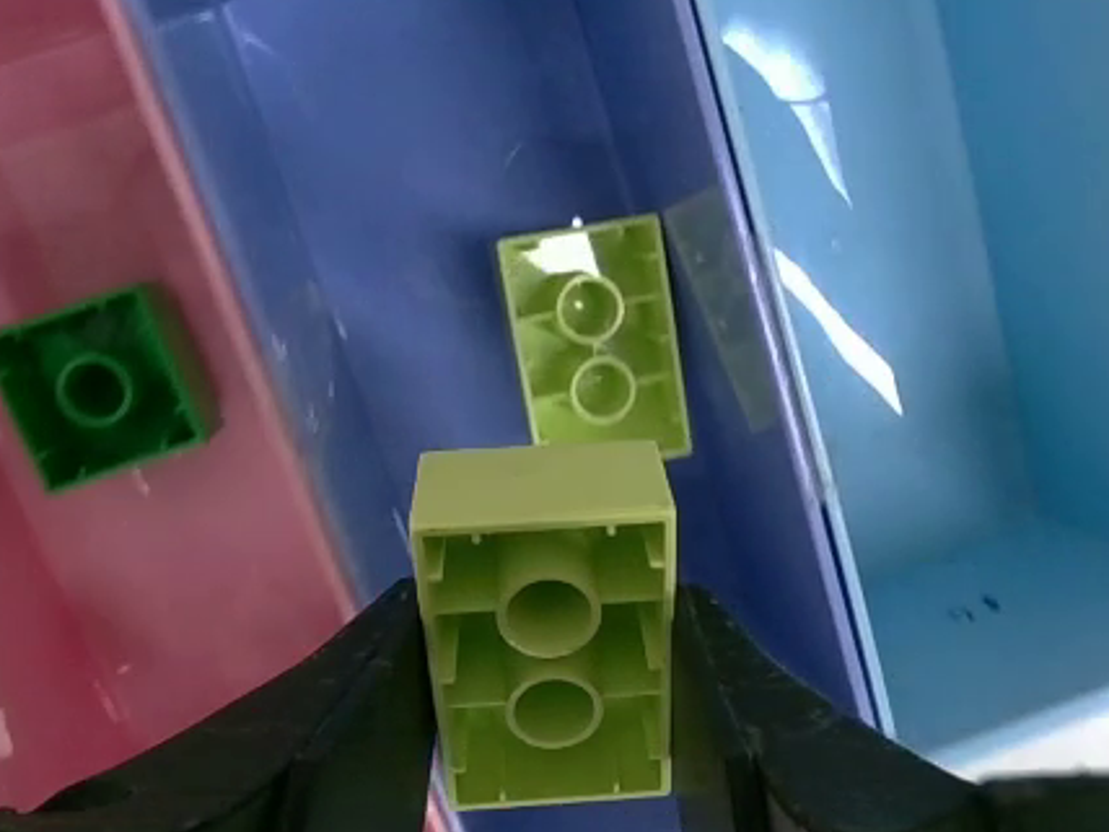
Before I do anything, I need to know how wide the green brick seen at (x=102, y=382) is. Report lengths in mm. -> 34 mm wide.
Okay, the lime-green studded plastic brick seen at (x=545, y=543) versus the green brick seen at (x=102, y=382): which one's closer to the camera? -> That's the lime-green studded plastic brick.
